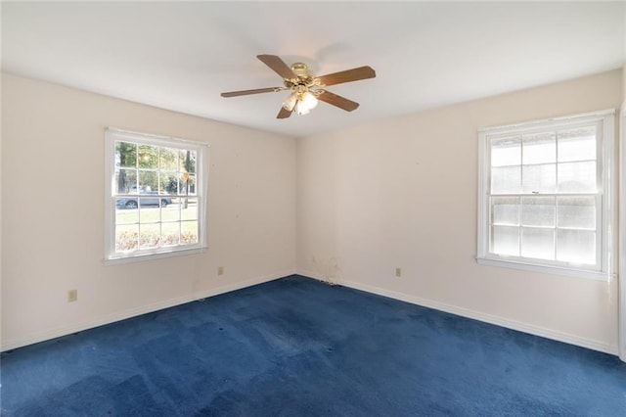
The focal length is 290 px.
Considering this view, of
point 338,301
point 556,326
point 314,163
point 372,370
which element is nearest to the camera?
point 372,370

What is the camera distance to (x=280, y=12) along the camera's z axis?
1737mm

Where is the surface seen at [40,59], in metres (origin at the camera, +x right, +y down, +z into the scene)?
(-2.20, -1.20, 2.32)

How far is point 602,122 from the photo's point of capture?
262cm

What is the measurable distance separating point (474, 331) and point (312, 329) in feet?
5.58

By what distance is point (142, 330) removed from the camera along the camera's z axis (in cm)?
300

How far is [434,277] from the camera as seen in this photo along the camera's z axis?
11.9ft

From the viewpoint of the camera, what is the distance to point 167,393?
2.03 metres

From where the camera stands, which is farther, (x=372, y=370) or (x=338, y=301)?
(x=338, y=301)

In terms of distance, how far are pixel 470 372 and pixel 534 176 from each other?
2.07 m

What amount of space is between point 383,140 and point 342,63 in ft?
6.31

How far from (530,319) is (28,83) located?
5.40 meters

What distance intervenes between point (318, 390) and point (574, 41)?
312cm

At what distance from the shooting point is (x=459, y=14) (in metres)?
1.77

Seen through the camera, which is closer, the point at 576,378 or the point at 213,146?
the point at 576,378

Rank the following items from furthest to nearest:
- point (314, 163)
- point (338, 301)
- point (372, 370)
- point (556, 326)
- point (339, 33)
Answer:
point (314, 163)
point (338, 301)
point (556, 326)
point (372, 370)
point (339, 33)

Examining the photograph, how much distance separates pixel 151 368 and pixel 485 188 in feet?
12.2

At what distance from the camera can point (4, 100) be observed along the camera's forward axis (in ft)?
8.39

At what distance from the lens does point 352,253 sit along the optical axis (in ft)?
14.8

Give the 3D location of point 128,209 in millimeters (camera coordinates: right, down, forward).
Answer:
(-2145, 17, 3348)

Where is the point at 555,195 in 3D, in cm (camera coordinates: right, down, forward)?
(242, -13, 288)

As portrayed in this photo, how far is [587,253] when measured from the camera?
2.73 meters
